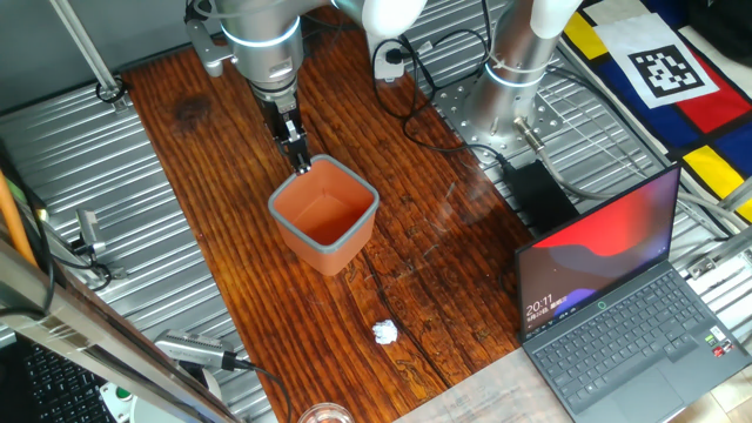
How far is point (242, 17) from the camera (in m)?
0.638
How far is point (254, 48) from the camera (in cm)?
69.4
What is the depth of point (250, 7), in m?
0.625
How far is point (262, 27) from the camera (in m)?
0.654
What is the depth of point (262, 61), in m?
0.705
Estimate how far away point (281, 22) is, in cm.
66.2
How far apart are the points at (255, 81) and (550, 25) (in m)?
0.527
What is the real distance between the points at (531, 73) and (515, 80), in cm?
3.4
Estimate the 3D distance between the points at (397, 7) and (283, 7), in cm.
13.8
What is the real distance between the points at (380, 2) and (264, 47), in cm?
16.6
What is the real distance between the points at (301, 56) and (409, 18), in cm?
17.5
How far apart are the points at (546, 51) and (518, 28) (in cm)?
8.0
